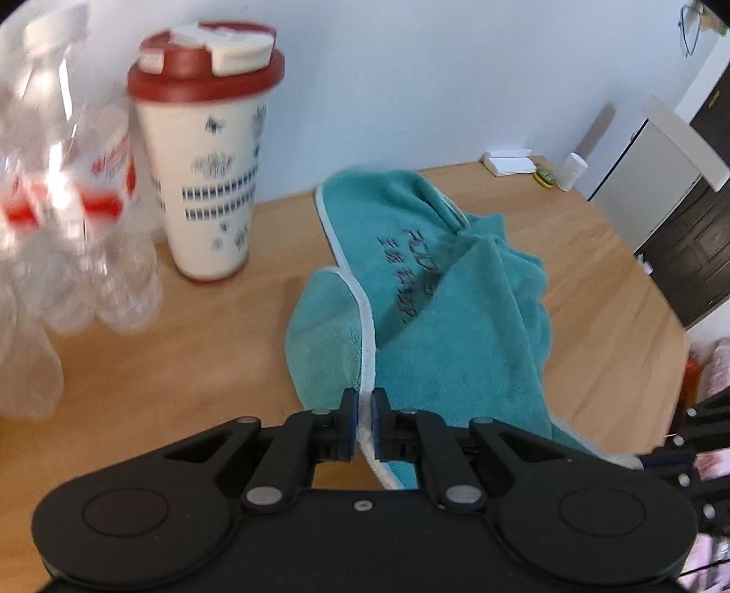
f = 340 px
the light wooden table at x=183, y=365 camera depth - 21 cm
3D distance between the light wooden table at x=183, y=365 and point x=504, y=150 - 51 cm
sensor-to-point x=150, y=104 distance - 10 cm
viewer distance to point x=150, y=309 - 21 cm
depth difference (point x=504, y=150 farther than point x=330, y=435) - 36 cm
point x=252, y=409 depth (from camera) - 21 cm
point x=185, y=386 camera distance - 20 cm
